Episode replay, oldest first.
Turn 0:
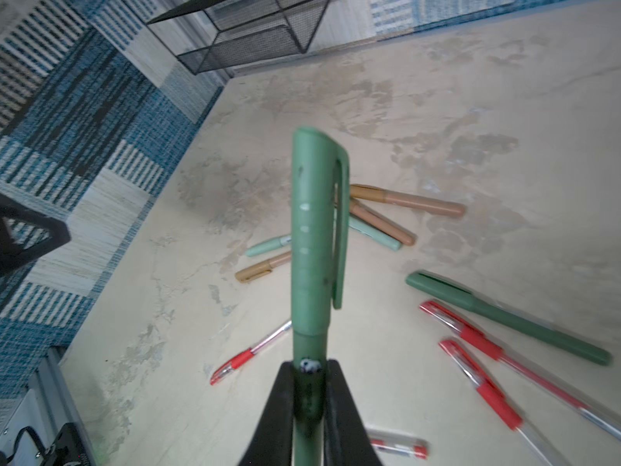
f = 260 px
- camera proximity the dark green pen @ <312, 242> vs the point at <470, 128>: the dark green pen @ <312, 242>
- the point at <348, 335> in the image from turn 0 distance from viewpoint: 270 mm
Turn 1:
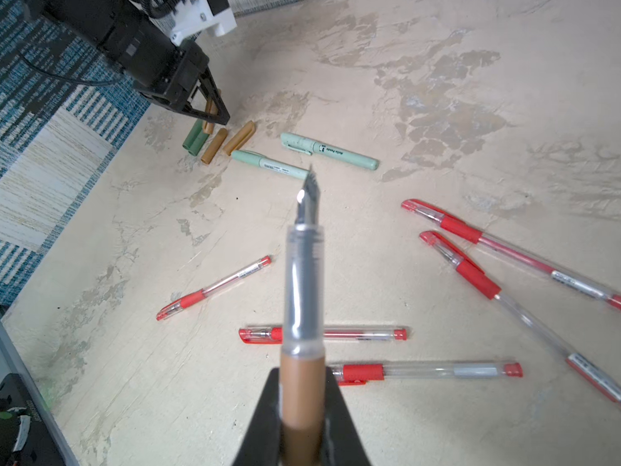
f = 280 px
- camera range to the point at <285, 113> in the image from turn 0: 489 mm
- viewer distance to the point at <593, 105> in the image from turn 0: 247 mm
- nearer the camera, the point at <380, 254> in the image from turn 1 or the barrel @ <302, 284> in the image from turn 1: the barrel @ <302, 284> in the image from turn 1
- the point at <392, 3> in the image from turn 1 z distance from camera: 401 mm
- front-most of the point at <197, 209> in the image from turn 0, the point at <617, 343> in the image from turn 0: the point at <617, 343> in the image from turn 0
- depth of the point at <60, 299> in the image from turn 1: 423 mm
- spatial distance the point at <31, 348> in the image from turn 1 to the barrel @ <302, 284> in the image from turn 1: 546 mm
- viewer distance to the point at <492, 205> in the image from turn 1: 233 mm
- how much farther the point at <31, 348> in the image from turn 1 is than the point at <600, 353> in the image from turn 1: 227 mm
